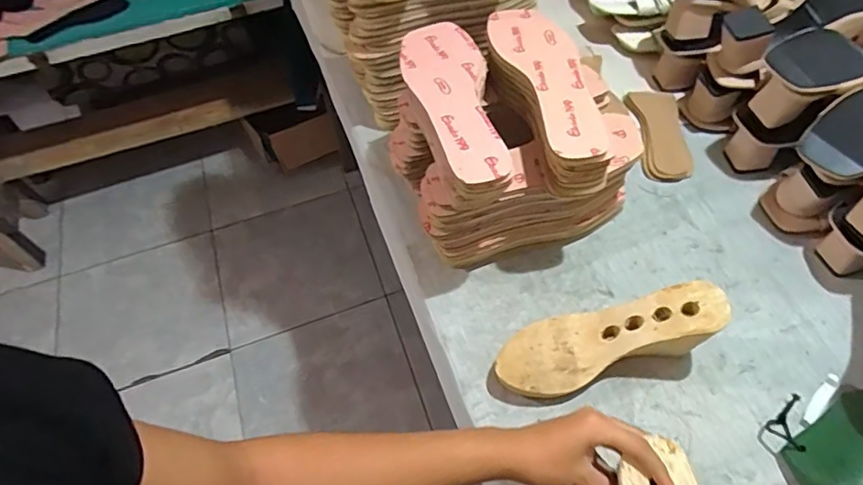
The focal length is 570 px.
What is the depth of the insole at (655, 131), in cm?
77.9
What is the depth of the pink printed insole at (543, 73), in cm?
59.3
